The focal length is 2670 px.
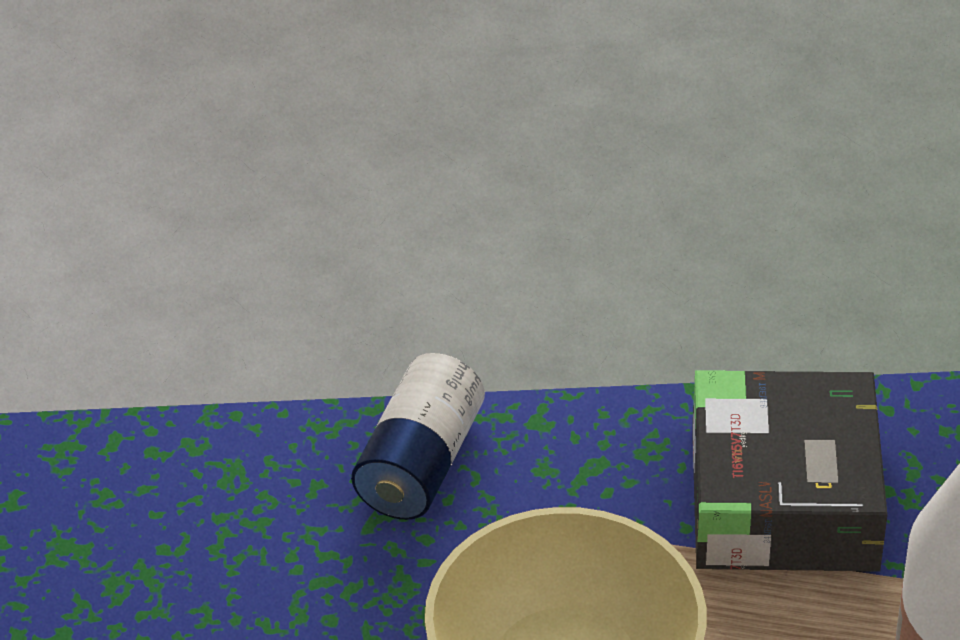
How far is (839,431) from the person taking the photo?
1021 millimetres

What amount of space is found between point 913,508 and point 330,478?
22.9cm

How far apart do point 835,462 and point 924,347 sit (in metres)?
1.27

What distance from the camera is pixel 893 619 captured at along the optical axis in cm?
99.9

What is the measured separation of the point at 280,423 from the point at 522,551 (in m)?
0.13

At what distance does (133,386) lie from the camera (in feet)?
7.37

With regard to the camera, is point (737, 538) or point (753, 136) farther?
point (753, 136)

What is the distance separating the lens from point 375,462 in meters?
1.02

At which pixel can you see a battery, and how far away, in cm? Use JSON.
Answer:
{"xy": [418, 436], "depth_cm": 102.8}

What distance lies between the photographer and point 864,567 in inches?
39.88

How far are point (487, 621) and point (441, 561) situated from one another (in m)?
0.04

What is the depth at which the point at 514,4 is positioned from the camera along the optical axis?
2.60 m

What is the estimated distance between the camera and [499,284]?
232.3 cm

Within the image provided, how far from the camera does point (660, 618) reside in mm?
985

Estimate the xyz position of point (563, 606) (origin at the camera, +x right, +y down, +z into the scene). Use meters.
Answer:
(0.031, 0.107, 1.001)

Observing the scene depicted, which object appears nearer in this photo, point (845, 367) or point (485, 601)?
point (485, 601)

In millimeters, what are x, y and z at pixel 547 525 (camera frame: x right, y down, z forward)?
(25, 77, 998)

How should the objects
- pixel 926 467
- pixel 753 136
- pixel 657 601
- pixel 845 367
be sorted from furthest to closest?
1. pixel 753 136
2. pixel 845 367
3. pixel 926 467
4. pixel 657 601
